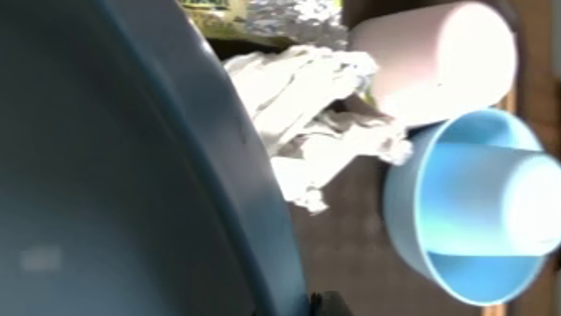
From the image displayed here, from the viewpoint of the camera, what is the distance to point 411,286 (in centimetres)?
35.9

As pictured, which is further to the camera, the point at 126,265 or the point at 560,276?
the point at 560,276

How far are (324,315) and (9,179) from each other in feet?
0.30

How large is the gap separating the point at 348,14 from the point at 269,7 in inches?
2.47

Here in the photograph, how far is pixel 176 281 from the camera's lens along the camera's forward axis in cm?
12.4

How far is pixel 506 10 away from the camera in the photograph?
1.335ft

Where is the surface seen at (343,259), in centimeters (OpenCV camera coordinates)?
(3.9, 6.2, 33.6)

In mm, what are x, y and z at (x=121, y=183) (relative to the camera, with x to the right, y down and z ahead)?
(-35, 5, 121)

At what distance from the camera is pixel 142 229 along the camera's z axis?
4.87 inches

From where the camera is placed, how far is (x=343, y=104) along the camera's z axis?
0.30m

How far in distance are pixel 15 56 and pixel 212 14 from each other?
0.586 ft

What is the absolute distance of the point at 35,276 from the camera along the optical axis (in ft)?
0.46

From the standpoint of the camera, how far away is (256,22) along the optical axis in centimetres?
30.0

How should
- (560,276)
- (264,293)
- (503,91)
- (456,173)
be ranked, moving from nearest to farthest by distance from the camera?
(264,293) → (503,91) → (456,173) → (560,276)

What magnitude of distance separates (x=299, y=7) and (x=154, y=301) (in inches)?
8.73

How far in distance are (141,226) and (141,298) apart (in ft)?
0.06

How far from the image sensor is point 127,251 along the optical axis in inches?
5.06

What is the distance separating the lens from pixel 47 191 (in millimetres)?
132

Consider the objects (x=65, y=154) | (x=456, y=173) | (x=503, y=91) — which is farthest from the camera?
(x=456, y=173)

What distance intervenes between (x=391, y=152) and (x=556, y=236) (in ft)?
0.33

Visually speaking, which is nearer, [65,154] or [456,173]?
[65,154]

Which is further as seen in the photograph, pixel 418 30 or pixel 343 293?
pixel 343 293

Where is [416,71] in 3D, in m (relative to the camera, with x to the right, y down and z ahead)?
(0.074, -0.047, 0.289)
